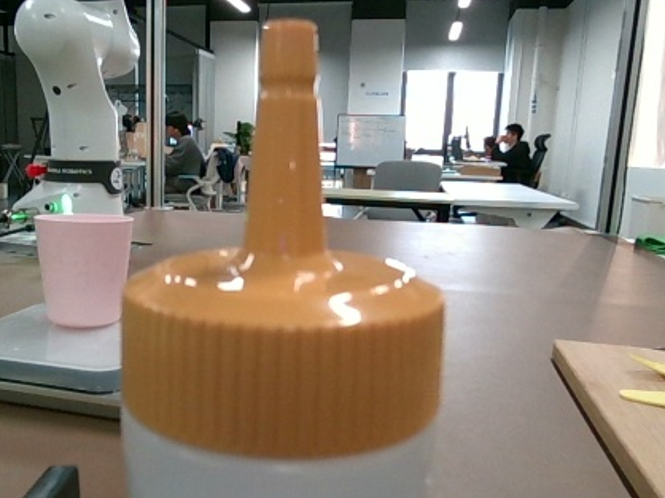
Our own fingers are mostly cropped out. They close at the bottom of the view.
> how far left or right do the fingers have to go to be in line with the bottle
1.1 cm right.
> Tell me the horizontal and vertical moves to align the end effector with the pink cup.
12.8 cm left, 3.9 cm up.
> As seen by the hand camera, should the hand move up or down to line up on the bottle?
Up.
